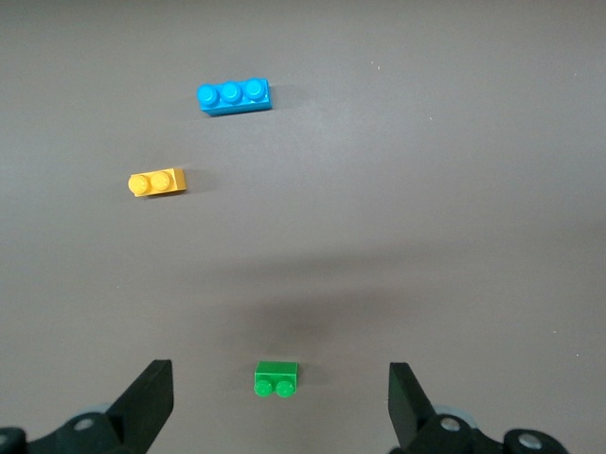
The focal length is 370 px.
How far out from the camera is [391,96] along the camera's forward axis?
1.706 ft

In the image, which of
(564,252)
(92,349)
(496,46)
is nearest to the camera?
(496,46)

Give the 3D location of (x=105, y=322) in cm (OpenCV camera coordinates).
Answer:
(-31.8, 14.4, 57.7)

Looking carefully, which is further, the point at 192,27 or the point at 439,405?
the point at 439,405

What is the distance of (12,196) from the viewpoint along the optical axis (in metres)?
0.553

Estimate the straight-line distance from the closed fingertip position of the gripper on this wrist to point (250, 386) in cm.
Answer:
46.7

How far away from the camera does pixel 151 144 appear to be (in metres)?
0.538

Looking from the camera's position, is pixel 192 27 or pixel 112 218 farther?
pixel 112 218

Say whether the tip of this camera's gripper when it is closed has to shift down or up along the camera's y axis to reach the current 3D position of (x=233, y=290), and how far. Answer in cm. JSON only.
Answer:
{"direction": "down", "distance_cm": 3.0}

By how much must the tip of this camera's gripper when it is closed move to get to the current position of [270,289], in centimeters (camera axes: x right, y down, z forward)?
(-4.4, 2.8, 39.8)

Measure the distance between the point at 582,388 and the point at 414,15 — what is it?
619 mm

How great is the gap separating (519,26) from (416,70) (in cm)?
15.1

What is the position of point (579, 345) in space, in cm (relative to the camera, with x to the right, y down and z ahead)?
(42.2, 17.7, 56.2)

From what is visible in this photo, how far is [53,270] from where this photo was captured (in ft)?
1.864

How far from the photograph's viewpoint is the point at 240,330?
57.3 cm

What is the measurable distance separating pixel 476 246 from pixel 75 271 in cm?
61.6

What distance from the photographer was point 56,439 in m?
0.103

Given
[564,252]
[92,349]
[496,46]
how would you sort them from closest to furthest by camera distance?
[496,46] < [564,252] < [92,349]

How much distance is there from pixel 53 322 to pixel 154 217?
24.2cm

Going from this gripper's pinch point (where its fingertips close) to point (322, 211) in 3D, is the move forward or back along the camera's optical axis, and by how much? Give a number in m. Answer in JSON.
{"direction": "forward", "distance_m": 0.381}

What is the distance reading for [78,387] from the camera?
594 mm

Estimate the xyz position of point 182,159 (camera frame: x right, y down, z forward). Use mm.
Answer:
(-182, -106, 540)

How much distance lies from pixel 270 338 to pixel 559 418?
0.476 metres

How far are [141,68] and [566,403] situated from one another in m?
0.825

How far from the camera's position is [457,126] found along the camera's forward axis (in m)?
0.523

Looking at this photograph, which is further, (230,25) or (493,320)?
(493,320)

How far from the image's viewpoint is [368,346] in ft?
1.873
